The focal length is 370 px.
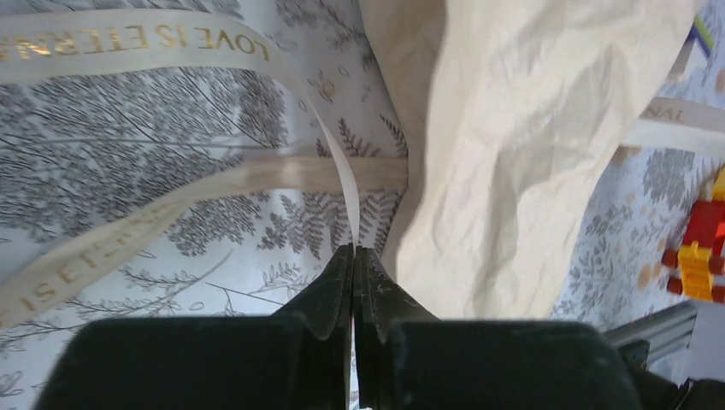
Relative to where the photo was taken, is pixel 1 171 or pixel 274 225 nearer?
pixel 1 171

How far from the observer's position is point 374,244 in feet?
0.820

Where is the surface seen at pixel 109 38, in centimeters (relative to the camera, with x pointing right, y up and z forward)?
(-10.8, 7.3, 15.4)

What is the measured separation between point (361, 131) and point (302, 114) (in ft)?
0.131

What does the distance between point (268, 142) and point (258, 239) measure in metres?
0.054

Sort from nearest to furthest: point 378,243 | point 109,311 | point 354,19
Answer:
1. point 109,311
2. point 354,19
3. point 378,243

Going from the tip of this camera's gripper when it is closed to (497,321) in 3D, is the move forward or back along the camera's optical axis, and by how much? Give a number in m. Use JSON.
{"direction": "back", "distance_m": 0.116}

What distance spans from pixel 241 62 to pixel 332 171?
0.076 meters

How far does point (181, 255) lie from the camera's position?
0.612 ft

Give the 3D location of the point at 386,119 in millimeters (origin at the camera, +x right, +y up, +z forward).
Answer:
(14, 58, 236)

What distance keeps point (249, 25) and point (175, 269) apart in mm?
129

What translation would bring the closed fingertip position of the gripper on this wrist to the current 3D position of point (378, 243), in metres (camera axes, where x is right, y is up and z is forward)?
(0.012, -0.004, 0.101)

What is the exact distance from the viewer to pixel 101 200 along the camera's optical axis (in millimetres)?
164

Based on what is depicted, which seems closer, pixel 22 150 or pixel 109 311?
pixel 22 150

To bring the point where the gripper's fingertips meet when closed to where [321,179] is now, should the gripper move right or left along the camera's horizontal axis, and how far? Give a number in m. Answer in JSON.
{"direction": "left", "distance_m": 0.023}

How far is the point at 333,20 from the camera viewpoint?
20.6cm

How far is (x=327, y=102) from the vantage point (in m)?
0.213

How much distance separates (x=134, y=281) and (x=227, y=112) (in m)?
0.095

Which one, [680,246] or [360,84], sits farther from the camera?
[680,246]

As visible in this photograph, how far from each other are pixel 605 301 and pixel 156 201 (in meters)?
0.503

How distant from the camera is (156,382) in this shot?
30 millimetres

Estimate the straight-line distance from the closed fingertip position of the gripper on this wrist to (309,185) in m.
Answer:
0.080

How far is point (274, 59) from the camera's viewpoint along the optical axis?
0.631 ft

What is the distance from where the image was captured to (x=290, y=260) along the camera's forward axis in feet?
0.718

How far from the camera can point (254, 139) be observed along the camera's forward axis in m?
0.195

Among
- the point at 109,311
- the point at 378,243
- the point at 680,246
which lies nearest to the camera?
the point at 109,311

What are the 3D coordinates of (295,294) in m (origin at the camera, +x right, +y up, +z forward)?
(-0.042, -0.052, 0.225)
